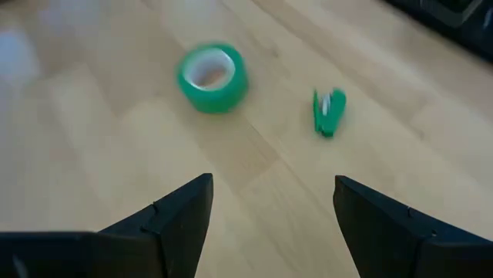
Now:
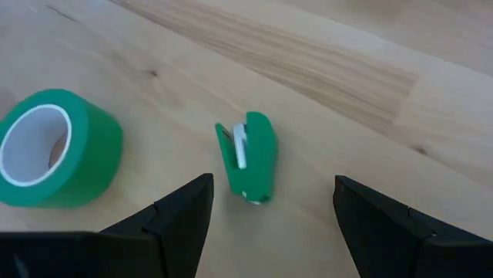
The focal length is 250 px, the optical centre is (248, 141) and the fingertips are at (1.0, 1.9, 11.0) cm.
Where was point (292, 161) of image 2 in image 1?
[350, 122]
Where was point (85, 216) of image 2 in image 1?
[216, 121]
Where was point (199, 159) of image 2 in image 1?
[293, 108]
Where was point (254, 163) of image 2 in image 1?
[331, 114]
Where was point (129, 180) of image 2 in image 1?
[246, 108]
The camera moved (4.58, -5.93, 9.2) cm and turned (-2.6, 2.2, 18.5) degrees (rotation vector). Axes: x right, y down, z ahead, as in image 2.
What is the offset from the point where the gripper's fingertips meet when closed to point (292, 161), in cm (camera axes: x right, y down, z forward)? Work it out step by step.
Match in image 1: (350, 122)
Lens distortion: small
Corrected for the turn = (350, 122) rotated by (2.6, -2.2, -18.5) degrees = (327, 81)
Disparity in y = 81 - 161 = -80 px
Pixels from centre = 81 - 141 = -60 px
Depth = (focal length * move down - pixels from centre * move ahead) / disparity = (250 * (-5.93) - (-60) * 9.2) / (-80) = (-1482.5 - (-552)) / (-80) = -930.5 / (-80) = 11.6 cm
Right of the camera = (x - centre x) * depth / focal length = (292 - 248) * 11.6 / 250 = 2.0 cm
Down from the camera = (y - centre y) * depth / focal length = (161 - 141) * 11.6 / 250 = 0.9 cm
Offset = (right, down, depth) - fingertips = (2.0, 0.9, 11.6) - (1.0, 1.9, 11.0) = (1.0, -1.0, 0.6) cm
Between the fingers? maybe
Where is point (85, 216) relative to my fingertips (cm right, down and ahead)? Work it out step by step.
Match in image 1: (216, 121)
Lens distortion: small
Corrected for the turn = (216, 121) rotated by (2.6, -2.2, -18.5) degrees = (200, 122)
Disparity in x = 200 - 85 = 115 px
Pixels from centre = 200 - 248 = -48 px
Depth = (focal length * move right - pixels from centre * move ahead) / disparity = (250 * 4.58 - (-48) * 9.2) / 115 = (1145 - (-441.6)) / 115 = 1586.6 / 115 = 13.8 cm
Right of the camera = (x - centre x) * depth / focal length = (85 - 248) * 13.8 / 250 = -9.0 cm
Down from the camera = (y - centre y) * depth / focal length = (216 - 141) * 13.8 / 250 = 4.1 cm
Offset = (right, down, depth) - fingertips = (-9.0, 4.1, 13.8) - (1.0, 1.9, 11.0) = (-10.0, 2.2, 2.8) cm
Between the fingers? no
